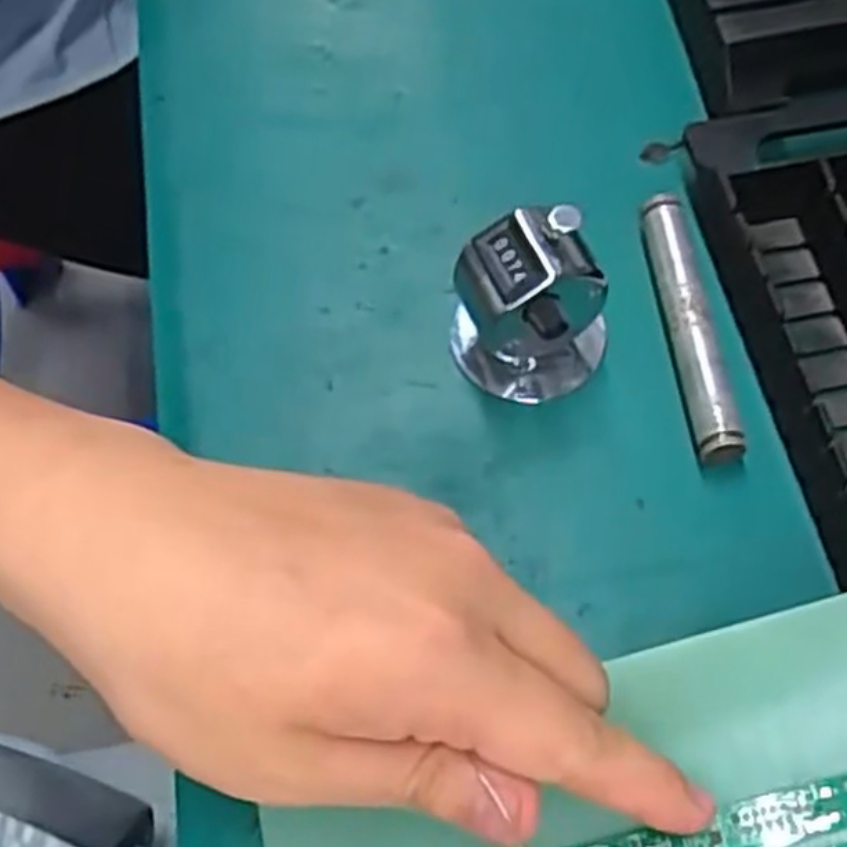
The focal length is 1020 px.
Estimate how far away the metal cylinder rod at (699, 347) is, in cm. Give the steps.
Edges: (655, 195), (724, 465)
Actual size: about 9.6 cm
Size in pixels = sqrt((724 - 655)^2 + (465 - 195)^2) = 279 px
Distance from the camera = focal length * actual size / size in pixels = 1020 * 9.6 / 279 = 35.1 cm
